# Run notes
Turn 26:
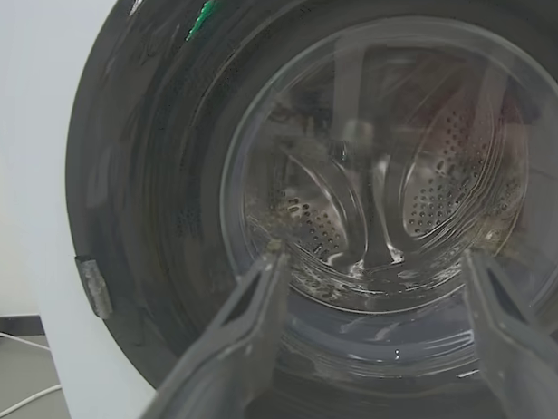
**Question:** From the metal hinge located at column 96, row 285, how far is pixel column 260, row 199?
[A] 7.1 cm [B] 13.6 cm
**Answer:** [B]

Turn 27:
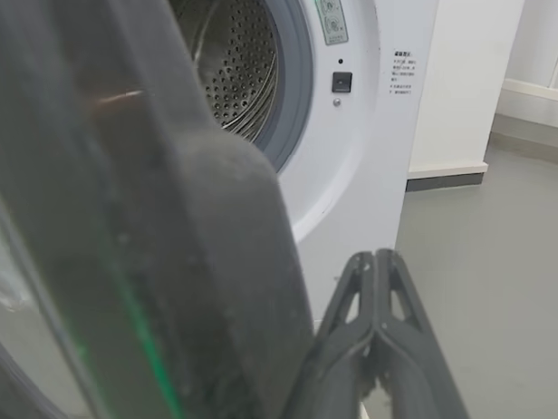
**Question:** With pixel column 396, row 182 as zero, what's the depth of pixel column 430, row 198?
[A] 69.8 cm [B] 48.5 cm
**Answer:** [A]

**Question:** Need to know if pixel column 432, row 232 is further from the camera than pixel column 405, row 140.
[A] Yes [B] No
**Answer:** [A]

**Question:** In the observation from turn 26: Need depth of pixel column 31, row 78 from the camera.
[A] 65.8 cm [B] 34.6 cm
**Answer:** [B]

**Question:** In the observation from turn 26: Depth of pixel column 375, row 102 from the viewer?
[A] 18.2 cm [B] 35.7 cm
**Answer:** [B]

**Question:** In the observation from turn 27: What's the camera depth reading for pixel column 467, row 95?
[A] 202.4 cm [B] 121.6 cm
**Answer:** [B]

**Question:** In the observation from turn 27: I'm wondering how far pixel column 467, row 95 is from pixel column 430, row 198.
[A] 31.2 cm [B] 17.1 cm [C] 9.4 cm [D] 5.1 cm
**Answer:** [A]

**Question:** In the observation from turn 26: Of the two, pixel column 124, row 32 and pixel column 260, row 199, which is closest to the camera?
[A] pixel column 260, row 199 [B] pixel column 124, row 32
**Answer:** [B]

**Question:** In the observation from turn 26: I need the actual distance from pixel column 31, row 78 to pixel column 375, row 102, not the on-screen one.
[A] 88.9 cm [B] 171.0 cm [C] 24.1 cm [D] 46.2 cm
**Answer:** [C]

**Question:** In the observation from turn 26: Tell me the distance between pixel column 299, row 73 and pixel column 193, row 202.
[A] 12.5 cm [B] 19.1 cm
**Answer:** [A]

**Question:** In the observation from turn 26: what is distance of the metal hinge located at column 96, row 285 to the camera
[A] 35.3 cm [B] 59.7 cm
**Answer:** [A]

